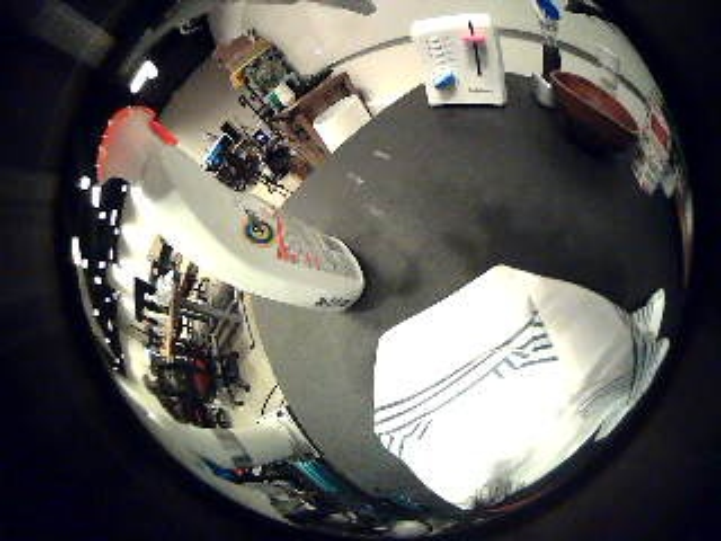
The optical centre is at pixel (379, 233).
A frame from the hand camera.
the surface at 253,188 z distance from camera (cm): 274.4
est. distance the surface at 253,188 to the surface at 510,289 (cm): 383.4
distant one of the surface at 330,368, the surface at 508,273: surface at 330,368
distance camera to the surface at 510,289 (cm): 11.5
